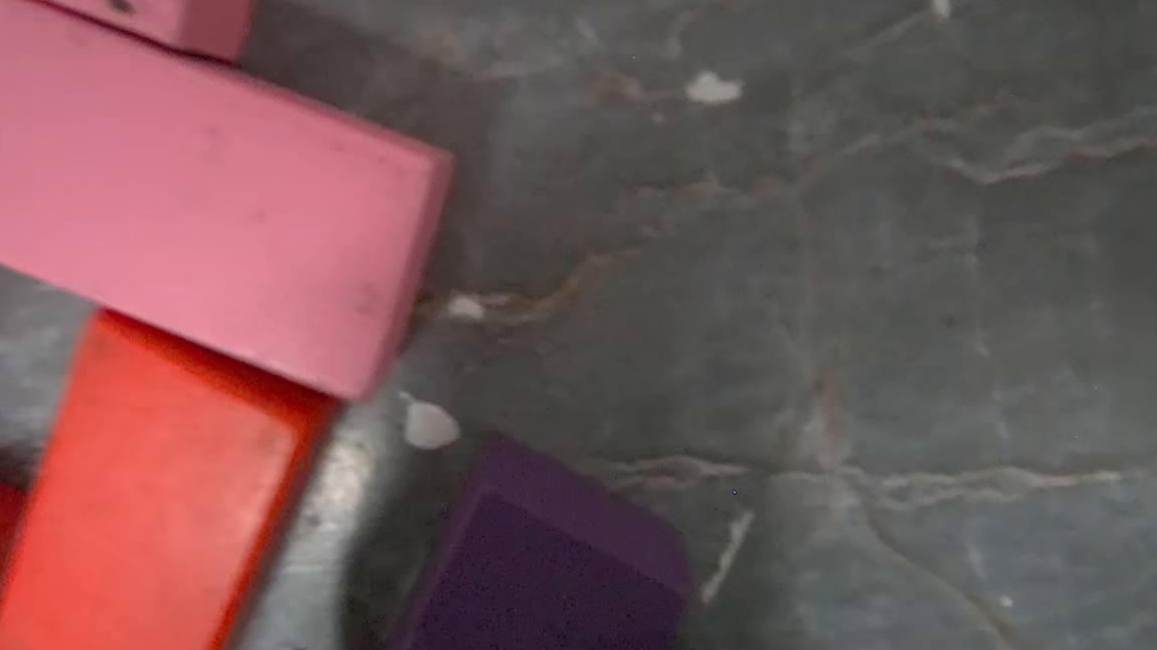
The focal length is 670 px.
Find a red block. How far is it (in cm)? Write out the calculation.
Location: (145, 556)
Opposite edges: (28, 499), (250, 601)
Size in the image = √((250 - 28)² + (601 - 499)²) = 244 px
True size ≈ 3.1 cm
Distance from the camera = focal length · true size / size in the image = 670 · 3.1 / 244 = 8.5 cm
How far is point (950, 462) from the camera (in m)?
0.090
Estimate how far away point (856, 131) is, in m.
0.082
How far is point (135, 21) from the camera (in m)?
0.072
